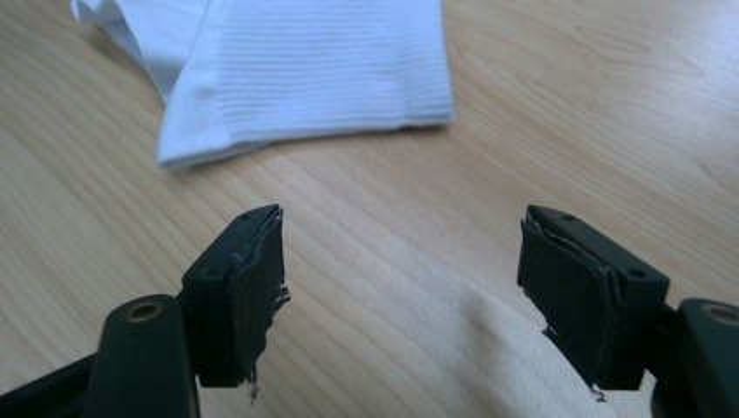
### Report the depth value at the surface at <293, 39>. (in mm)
182 mm from the camera.

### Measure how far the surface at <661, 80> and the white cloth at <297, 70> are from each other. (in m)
My estimate is 0.172 m.

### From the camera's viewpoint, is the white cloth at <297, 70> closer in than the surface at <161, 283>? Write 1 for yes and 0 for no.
0

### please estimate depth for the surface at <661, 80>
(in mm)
177 mm, roughly.

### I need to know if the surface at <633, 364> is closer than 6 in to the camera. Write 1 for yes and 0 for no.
1

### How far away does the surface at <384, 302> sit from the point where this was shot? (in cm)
The depth is 14.2 cm.

